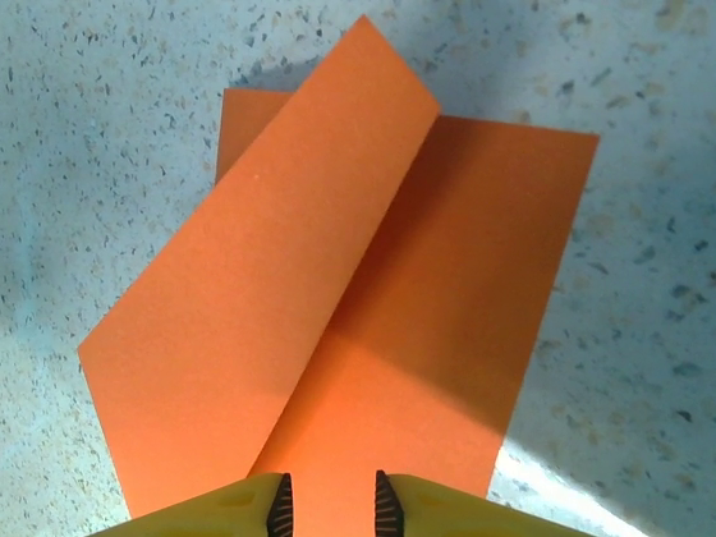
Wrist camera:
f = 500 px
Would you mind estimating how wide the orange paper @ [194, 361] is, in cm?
Approximately 3.3 centimetres
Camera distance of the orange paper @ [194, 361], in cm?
Approximately 11.2 centimetres
